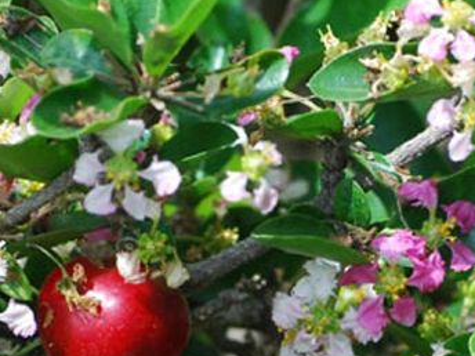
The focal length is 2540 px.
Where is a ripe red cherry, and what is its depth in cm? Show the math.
Location: (111, 324)
Edge pixels: (39, 304), (185, 345)
Size in the image = sqrt((185 - 39)^2 + (345 - 304)^2) = 152 px
True size ≈ 2.2 cm
Depth = focal length * true size / size in the image = 2540 * 2.2 / 152 = 36.8 cm
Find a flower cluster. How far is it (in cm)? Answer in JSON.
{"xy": [373, 284], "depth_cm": 38.0}
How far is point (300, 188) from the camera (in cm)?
44.5
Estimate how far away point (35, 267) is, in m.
0.384
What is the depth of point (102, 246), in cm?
38.1
